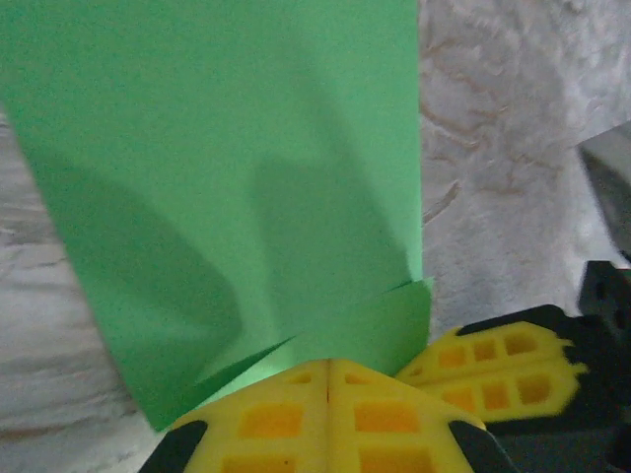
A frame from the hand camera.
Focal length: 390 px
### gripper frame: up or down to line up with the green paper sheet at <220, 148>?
You'd move up.

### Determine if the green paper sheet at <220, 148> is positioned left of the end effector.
yes

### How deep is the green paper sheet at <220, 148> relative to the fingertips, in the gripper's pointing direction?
Close to 1.8 cm.

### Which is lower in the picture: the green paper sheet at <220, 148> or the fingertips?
The fingertips are lower in the picture.

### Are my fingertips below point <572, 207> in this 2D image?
Yes.

